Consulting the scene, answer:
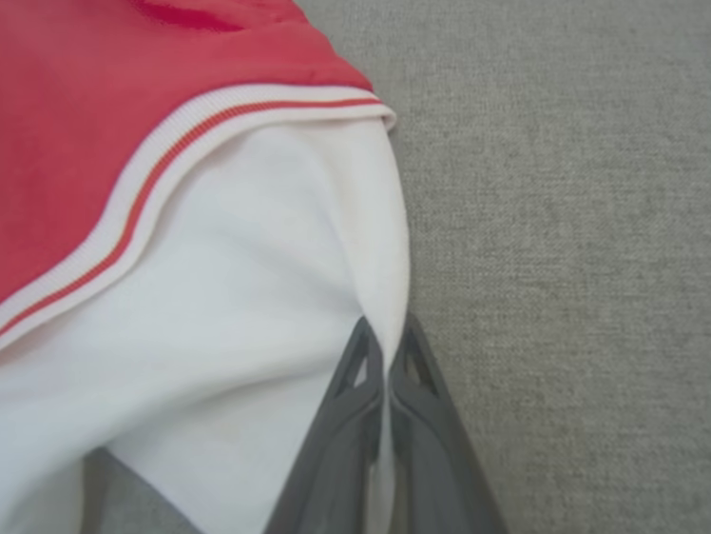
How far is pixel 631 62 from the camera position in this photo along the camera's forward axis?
5.42 inches

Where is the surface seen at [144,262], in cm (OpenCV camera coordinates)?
(-5.2, -0.1, 12.1)

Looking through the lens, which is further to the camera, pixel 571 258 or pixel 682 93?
pixel 682 93

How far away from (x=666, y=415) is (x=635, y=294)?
27mm

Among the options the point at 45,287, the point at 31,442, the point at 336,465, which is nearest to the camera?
the point at 336,465

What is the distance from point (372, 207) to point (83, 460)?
8.6 centimetres

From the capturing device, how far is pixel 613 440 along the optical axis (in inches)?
3.03

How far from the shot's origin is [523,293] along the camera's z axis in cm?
9.9

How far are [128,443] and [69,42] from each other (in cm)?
14.3

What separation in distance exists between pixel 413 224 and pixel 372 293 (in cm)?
2.5

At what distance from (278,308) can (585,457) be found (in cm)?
7.1

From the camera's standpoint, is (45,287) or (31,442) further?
(45,287)

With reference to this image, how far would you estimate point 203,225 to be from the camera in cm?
12.3

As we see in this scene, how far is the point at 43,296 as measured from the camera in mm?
118

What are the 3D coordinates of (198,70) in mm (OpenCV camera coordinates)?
(-48, -60, 151)

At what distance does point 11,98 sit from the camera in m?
0.156

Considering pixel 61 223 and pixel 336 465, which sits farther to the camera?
pixel 61 223

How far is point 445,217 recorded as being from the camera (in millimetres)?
115

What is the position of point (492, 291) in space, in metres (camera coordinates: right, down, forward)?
(0.031, 0.005, 0.100)

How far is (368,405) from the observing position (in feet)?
0.245

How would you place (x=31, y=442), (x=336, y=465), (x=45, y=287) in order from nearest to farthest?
1. (x=336, y=465)
2. (x=31, y=442)
3. (x=45, y=287)

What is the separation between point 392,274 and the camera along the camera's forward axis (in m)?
0.103

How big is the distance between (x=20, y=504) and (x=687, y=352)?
13.5 centimetres
